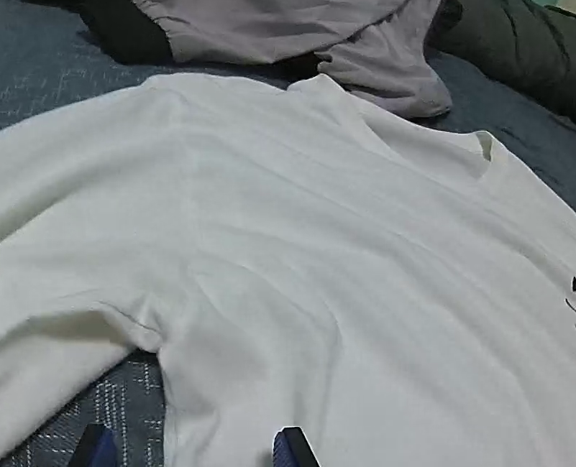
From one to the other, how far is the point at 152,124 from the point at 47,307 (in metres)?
0.131

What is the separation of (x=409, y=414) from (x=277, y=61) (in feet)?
0.951

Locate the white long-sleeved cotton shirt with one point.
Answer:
(335, 274)

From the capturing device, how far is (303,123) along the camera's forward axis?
28.9cm

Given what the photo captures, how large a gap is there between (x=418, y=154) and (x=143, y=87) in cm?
20.7

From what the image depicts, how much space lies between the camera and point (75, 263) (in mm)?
153

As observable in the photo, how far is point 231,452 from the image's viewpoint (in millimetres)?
127

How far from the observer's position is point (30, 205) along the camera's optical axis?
163mm

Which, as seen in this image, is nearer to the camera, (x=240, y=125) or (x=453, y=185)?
(x=240, y=125)

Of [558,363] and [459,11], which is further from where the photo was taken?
[459,11]

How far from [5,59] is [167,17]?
12.3cm

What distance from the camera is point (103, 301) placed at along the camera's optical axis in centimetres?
14.3

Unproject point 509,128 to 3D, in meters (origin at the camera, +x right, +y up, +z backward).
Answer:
(0.338, 0.168, -0.600)

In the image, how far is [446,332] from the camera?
0.681ft

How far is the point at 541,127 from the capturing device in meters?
0.722

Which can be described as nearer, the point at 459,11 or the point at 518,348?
the point at 518,348

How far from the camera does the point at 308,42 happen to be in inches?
14.13

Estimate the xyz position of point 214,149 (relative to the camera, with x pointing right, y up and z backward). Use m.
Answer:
(-0.037, 0.045, -0.231)
